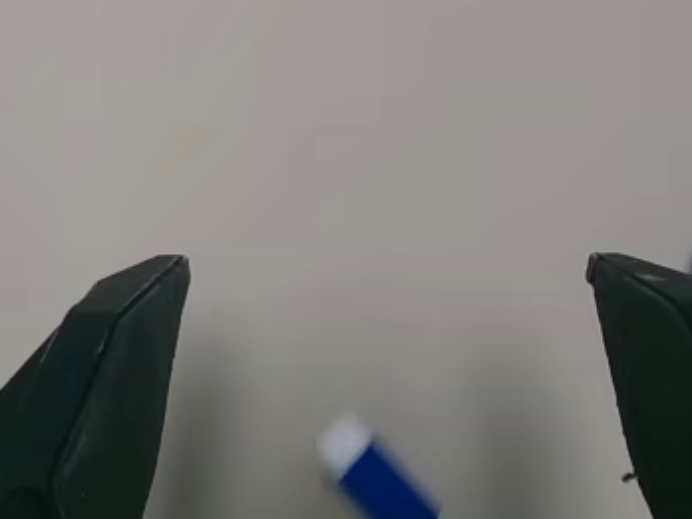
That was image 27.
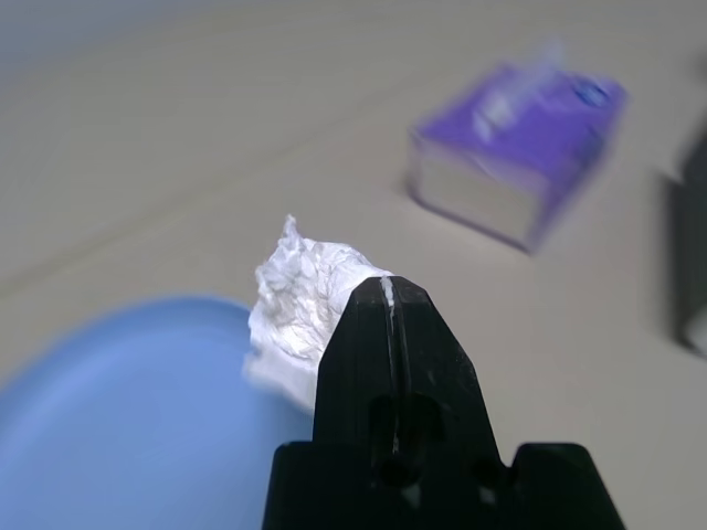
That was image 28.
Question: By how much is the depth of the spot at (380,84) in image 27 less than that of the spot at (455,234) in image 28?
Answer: 11.3cm

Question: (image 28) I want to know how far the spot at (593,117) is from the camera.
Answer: ~27.4cm

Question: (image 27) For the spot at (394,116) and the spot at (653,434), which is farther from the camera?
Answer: the spot at (394,116)

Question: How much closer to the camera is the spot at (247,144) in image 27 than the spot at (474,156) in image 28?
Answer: 9.0cm

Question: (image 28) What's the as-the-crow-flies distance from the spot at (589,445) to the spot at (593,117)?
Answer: ~19.8cm

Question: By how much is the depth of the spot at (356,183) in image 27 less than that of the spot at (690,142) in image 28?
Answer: 14.4cm

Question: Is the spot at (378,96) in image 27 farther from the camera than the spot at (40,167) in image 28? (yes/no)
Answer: no

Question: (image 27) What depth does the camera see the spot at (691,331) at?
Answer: ~9.7cm

